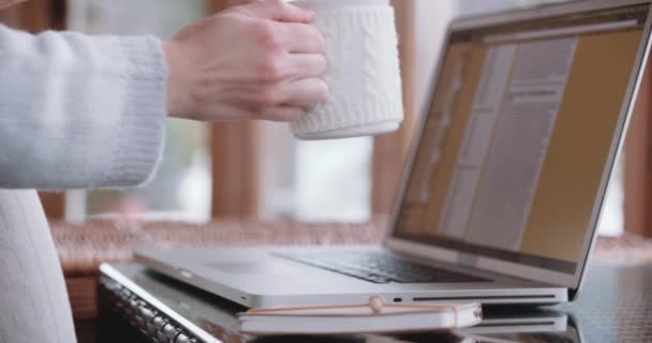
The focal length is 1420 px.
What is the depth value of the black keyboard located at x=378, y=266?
approximately 1.38 m
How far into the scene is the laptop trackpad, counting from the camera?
approximately 1.34 m
